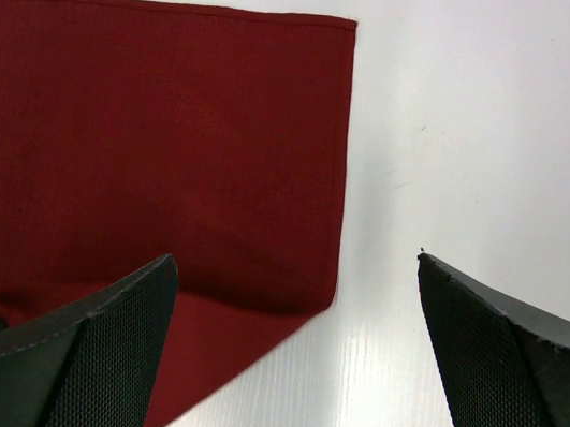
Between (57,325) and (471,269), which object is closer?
(57,325)

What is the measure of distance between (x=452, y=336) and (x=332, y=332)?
21.2 cm

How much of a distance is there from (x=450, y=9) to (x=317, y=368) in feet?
1.032

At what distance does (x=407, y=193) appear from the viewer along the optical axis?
12.92 inches

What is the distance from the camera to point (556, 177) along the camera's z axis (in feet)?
1.055

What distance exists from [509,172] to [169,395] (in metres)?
0.314

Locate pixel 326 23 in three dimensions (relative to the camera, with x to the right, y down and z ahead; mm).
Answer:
(36, -162, 349)

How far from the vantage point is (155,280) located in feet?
0.418

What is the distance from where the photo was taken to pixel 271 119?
0.342 meters

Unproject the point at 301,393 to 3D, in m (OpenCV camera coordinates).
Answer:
(0.012, 0.133, 0.314)

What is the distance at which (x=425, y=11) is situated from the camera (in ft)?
1.138

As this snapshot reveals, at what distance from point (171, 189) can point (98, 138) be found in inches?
3.01

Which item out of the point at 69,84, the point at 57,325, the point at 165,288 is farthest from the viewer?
the point at 69,84

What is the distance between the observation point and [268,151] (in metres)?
0.339

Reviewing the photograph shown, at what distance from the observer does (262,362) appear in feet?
1.047

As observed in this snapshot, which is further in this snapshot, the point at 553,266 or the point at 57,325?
the point at 553,266

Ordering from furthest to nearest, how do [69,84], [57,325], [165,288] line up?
[69,84] > [165,288] > [57,325]

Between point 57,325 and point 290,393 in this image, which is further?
point 290,393

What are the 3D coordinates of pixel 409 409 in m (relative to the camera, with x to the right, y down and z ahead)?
(0.091, 0.143, 0.308)

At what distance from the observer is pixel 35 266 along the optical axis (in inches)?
13.35

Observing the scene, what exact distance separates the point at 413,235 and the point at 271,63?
182mm

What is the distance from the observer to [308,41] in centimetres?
34.8

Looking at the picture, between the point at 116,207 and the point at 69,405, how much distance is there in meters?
0.278
